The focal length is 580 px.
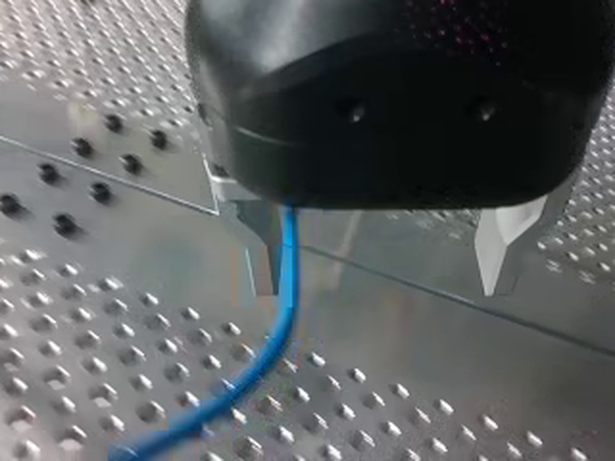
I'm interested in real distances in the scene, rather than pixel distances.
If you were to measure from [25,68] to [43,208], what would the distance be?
0.476ft

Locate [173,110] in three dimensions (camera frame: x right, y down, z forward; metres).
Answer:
(-0.087, -0.079, 0.391)

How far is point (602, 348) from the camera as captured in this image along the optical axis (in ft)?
0.96

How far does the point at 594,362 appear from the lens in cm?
28.5

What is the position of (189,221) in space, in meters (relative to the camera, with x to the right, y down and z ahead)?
(-0.062, -0.004, 0.310)

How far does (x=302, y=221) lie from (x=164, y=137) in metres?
0.10

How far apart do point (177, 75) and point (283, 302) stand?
220mm

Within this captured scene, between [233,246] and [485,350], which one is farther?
[233,246]

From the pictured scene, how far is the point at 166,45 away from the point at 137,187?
17.8 centimetres

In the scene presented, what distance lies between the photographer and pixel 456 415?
24.7cm

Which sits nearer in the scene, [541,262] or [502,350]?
[502,350]

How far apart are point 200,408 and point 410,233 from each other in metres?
0.16

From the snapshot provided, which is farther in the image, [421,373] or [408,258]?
[408,258]

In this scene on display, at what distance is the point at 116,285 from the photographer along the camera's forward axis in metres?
0.27

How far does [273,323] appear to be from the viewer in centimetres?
26.8

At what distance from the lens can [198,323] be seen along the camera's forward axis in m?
0.26

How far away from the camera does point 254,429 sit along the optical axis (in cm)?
22.7

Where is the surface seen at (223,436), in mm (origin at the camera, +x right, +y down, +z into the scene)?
(-32, 78, 222)

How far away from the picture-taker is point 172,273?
0.921ft

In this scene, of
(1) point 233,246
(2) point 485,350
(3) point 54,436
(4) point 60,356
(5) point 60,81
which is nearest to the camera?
(3) point 54,436

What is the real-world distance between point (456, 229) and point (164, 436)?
0.21 metres

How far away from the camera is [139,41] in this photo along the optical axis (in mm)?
455

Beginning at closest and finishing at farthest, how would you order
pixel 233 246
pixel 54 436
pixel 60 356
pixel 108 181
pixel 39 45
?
1. pixel 54 436
2. pixel 60 356
3. pixel 233 246
4. pixel 108 181
5. pixel 39 45
